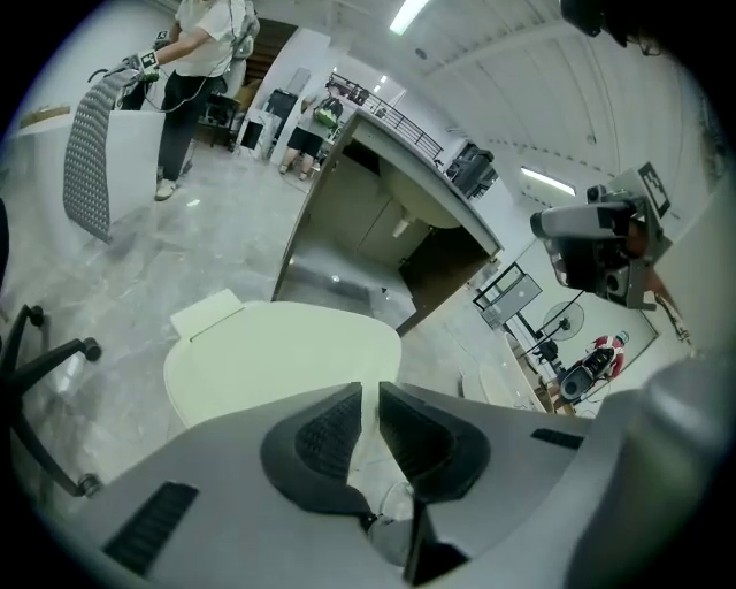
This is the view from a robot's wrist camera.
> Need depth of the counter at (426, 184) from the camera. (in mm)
445 millimetres
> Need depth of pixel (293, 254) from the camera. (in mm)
695 millimetres
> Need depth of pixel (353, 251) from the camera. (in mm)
1054 millimetres
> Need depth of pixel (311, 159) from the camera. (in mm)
2286 millimetres
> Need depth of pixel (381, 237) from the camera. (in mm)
1042 millimetres
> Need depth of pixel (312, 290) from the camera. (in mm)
936 millimetres
